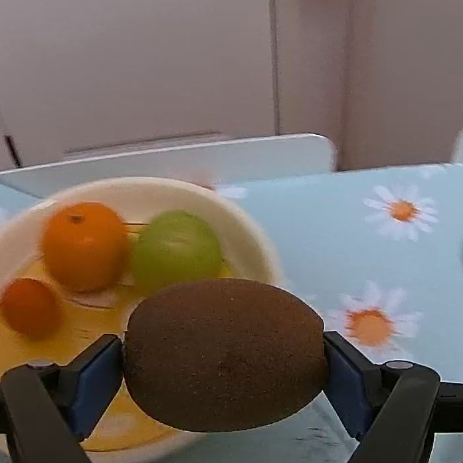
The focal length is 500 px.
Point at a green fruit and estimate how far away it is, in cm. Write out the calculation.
Pixel: (177, 250)
Edges: (128, 261), (219, 237)
Apparent span = sqrt((219 - 128)^2 + (261 - 237)^2) = 94 px
Actual span: about 5.1 cm
Distance = focal length * actual span / apparent span = 500 * 5.1 / 94 = 27.1 cm
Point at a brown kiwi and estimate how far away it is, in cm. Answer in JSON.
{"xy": [223, 355], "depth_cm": 12.5}
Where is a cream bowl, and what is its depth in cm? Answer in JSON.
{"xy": [254, 228], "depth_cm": 28.8}
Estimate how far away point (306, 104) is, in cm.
130.7
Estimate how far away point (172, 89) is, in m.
1.245
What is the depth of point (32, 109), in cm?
124.2
